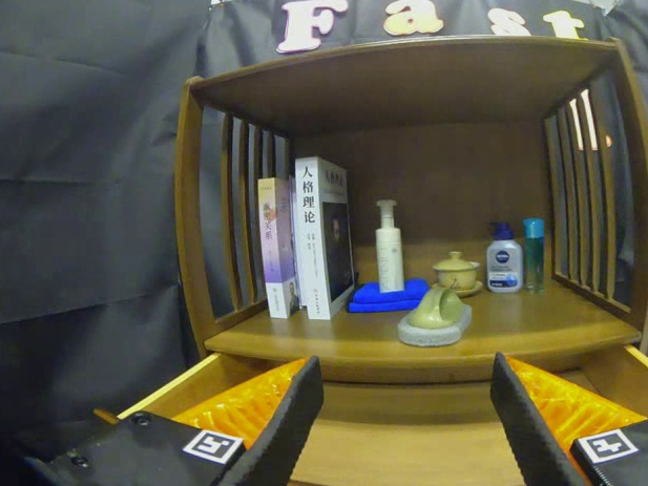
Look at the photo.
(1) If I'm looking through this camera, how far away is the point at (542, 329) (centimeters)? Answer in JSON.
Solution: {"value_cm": 33.3}
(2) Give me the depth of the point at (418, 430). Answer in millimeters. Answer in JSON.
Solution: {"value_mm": 343}
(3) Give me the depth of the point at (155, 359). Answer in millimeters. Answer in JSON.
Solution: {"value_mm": 830}
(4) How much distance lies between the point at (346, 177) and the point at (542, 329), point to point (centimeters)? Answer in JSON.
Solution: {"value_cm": 49.2}
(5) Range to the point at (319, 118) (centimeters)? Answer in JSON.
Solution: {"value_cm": 57.7}
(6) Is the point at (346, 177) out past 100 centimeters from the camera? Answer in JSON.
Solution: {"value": false}
